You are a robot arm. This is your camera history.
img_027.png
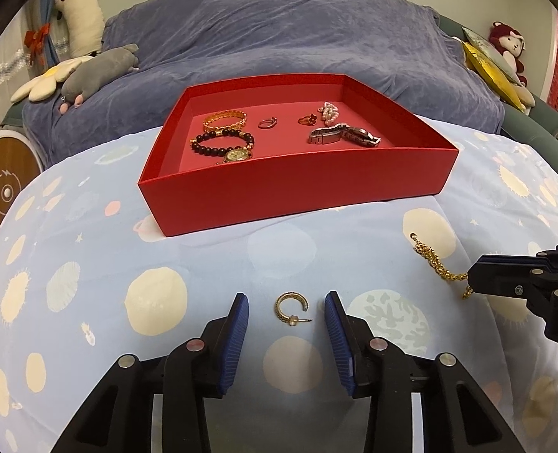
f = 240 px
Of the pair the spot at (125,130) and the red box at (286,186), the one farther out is the spot at (125,130).
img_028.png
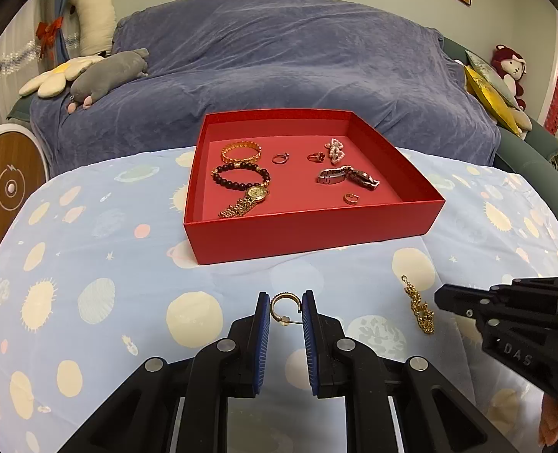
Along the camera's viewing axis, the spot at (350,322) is 16.5 cm out.
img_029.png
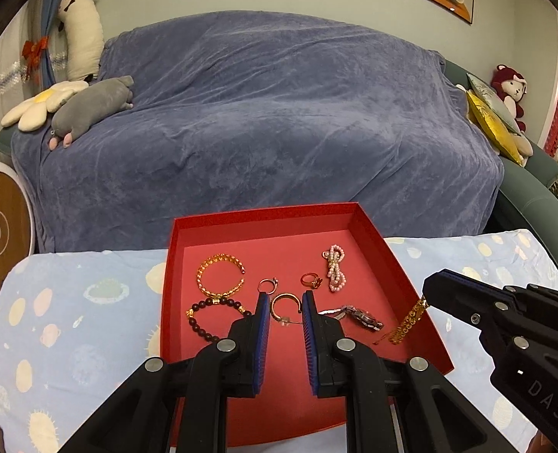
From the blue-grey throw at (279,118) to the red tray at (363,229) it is 54.5 cm.
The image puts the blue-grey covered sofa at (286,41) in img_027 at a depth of 83.1 cm.
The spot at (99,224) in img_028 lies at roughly 22.6 cm from the camera.
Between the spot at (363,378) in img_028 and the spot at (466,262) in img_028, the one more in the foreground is the spot at (363,378) in img_028.
